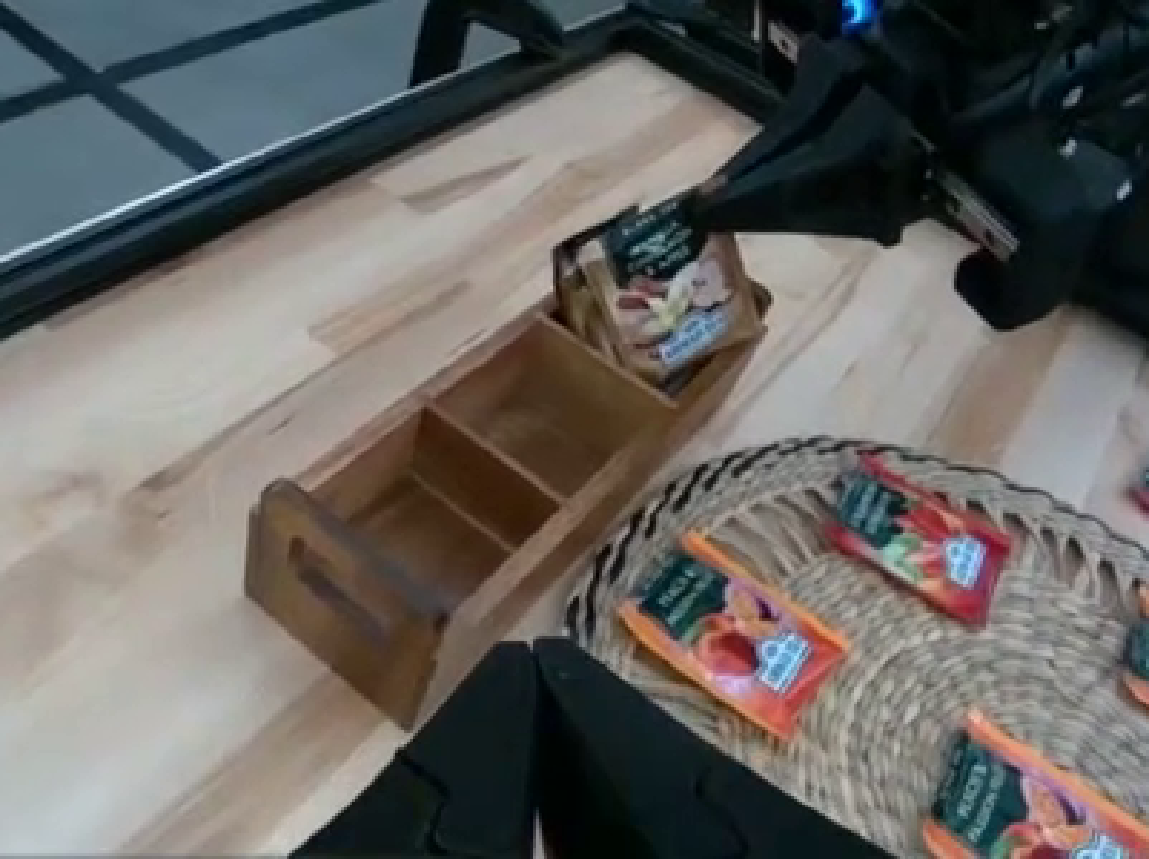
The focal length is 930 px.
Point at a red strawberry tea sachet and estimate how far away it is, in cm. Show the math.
Position in the image: (935, 545)
Opposite edges: (839, 495), (996, 584)
Size in pixels = √((996 - 839)² + (584 - 495)²) = 180 px
Actual size ≈ 7.6 cm
Depth = focal length · actual size / size in pixels = 930 · 7.6 / 180 = 39.3 cm
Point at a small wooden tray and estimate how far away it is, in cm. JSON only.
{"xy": [431, 548], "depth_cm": 35.5}
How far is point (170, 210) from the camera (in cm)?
43.9
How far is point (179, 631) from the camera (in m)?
0.320
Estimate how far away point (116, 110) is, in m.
1.974
